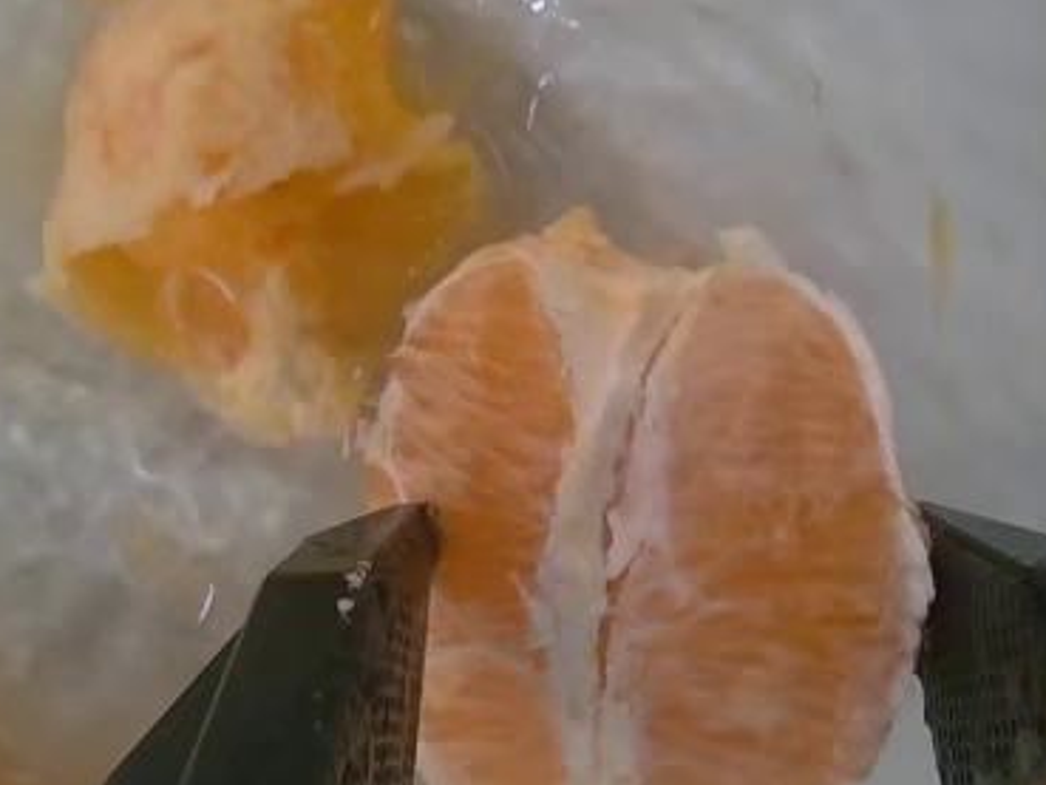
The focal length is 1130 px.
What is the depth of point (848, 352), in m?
0.09
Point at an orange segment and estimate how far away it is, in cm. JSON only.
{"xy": [256, 205], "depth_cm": 10.2}
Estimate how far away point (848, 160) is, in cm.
11.1
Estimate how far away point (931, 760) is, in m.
0.11
